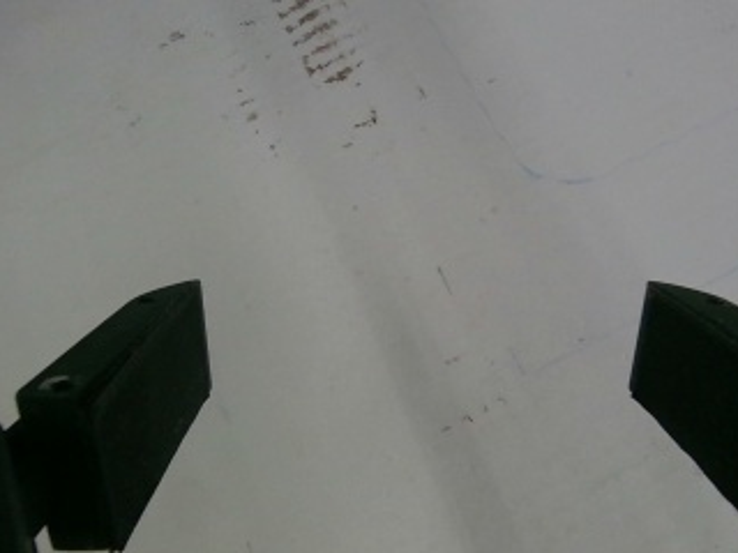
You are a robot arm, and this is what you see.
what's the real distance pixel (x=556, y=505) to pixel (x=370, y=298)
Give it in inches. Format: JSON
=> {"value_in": 5.0}
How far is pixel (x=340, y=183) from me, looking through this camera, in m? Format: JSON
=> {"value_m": 0.266}
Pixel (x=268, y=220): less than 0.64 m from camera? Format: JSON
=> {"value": true}
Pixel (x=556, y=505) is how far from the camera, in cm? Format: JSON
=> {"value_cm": 22.0}
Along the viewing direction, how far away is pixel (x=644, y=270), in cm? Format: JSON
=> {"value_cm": 24.3}
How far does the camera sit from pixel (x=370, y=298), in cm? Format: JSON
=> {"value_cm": 25.0}
